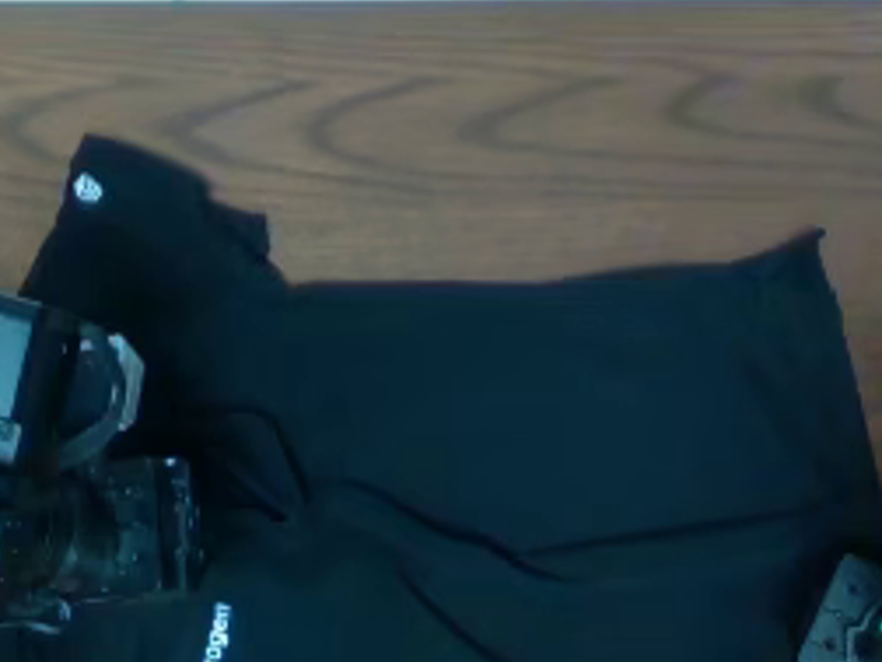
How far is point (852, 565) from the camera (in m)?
0.833
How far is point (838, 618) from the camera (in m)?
0.834
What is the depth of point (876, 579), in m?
0.832
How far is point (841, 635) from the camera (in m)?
0.833
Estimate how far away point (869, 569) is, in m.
0.832
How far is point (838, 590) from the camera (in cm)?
83.4
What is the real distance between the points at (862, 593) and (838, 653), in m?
0.033
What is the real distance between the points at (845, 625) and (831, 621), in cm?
0.7
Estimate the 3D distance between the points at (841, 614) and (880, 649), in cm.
3.5
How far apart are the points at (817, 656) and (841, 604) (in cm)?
3.0
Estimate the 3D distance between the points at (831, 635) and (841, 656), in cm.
1.2
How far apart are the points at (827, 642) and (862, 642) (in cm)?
1.8
